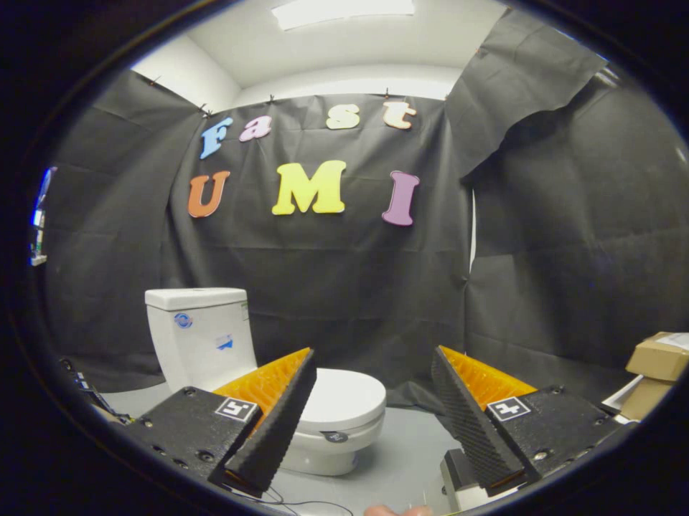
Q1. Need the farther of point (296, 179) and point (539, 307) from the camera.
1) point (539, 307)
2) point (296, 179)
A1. 2)

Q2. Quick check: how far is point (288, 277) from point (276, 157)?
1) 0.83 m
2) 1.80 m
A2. 1)

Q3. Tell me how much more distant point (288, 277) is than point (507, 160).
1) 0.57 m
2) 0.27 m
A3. 1)

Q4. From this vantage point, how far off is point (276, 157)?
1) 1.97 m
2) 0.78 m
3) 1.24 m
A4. 3)

